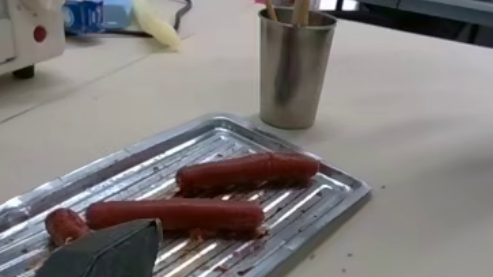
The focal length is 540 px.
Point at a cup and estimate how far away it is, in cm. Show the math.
Location: (294, 50)
Opposite edges: (298, 26), (298, 128)
Size in the image = 128 − 26 = 102 px
Real size ≈ 8.0 cm
Depth = focal length × real size / size in the image = 540 × 8.0 / 102 = 42.4 cm
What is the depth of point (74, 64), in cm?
50.7
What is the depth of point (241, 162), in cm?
33.4
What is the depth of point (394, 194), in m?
0.353
